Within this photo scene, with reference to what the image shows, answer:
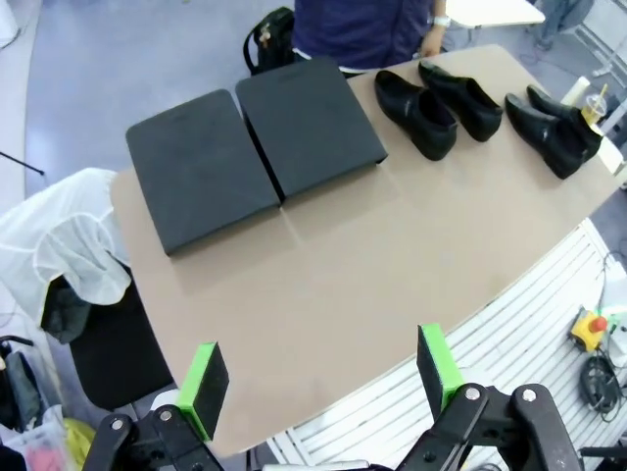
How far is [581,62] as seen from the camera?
253.6 cm

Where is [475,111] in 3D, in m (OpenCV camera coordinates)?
(0.350, -0.289, 0.698)

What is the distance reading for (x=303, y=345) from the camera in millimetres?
572

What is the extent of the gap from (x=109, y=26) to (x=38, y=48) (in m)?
0.842

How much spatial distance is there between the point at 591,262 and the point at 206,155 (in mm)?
1022

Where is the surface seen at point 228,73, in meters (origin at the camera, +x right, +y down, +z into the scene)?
(-0.568, -1.086, 2.066)

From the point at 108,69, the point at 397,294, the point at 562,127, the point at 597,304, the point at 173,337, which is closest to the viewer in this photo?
the point at 173,337

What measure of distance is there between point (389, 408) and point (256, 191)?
49.7cm

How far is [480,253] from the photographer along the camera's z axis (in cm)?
65.0

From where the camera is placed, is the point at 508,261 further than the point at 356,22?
No

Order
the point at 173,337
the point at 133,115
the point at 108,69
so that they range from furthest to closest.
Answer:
the point at 108,69 > the point at 133,115 > the point at 173,337

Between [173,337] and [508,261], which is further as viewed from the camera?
[508,261]

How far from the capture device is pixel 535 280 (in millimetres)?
778

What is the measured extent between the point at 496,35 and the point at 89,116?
128.37 inches

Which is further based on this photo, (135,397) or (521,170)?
(135,397)

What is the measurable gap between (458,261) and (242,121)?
18.98 inches

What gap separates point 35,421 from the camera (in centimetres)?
108.5

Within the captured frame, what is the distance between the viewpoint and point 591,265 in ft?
2.620

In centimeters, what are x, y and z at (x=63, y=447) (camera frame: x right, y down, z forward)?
(-103.8, 83.9, 100.4)

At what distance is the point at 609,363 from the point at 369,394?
667mm

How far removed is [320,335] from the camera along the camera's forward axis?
580 mm

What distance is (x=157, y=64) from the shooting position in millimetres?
2094

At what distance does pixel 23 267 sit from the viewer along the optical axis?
79.3 centimetres
